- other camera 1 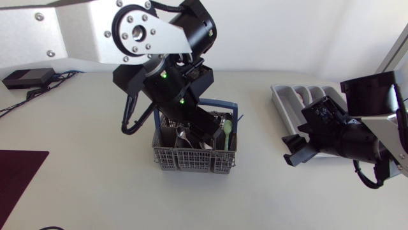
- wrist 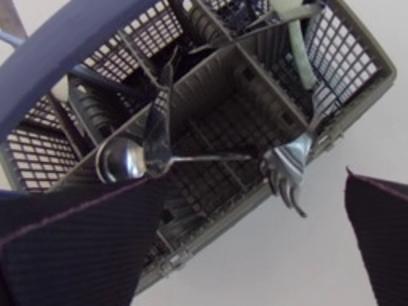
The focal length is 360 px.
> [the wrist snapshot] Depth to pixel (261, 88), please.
Roughly 21.2 cm.
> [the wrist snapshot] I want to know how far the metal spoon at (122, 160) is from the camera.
Roughly 19.3 cm.
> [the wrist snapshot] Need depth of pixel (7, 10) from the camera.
Roughly 17.4 cm.
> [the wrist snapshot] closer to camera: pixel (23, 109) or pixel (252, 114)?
Pixel (23, 109).
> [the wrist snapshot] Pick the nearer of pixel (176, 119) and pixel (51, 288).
Pixel (51, 288).
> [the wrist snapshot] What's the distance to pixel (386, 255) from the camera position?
Roughly 7.8 cm.
